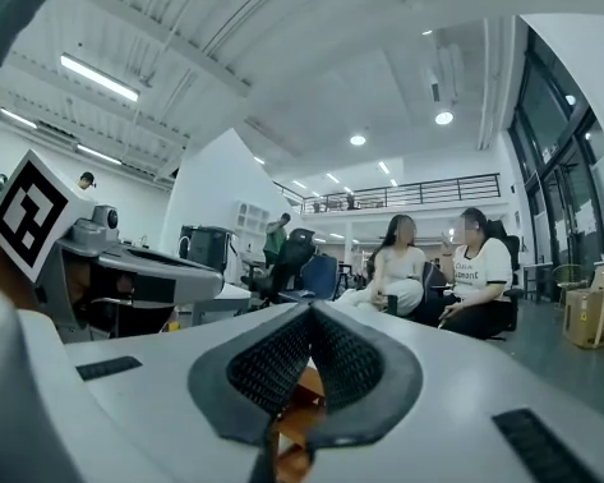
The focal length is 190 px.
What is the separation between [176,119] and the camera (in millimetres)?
2357

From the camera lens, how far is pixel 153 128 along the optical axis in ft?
7.908

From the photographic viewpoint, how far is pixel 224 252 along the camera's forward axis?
2.763 m

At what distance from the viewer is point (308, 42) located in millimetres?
1121

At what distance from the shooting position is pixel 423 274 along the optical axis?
1.272 metres

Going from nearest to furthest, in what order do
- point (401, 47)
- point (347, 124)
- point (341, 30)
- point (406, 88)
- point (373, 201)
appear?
point (341, 30)
point (401, 47)
point (406, 88)
point (347, 124)
point (373, 201)

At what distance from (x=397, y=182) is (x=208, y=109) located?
5.987 metres

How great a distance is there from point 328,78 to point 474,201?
538.8 centimetres

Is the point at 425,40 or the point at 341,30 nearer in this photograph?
the point at 341,30

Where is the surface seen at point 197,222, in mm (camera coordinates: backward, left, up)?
(-3200, 1856, 279)

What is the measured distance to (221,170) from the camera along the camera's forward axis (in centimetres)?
362.8

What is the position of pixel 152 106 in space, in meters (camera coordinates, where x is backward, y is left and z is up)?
(-2.025, 2.292, 1.881)

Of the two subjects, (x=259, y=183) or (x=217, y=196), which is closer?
(x=217, y=196)

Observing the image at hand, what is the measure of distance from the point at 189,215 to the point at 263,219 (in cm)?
200.0

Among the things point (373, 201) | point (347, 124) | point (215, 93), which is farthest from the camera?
point (373, 201)

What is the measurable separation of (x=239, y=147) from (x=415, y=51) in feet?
15.116

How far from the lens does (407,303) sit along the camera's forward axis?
1.092 metres

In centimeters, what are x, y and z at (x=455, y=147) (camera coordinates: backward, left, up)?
(-453.9, -486.7, 278.4)

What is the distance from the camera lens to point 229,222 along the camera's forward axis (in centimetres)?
388.9

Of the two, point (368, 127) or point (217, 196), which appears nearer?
point (217, 196)

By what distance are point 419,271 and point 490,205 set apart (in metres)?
5.435

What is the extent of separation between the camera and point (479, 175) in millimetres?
4207

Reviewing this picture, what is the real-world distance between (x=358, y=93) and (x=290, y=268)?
197.61 inches
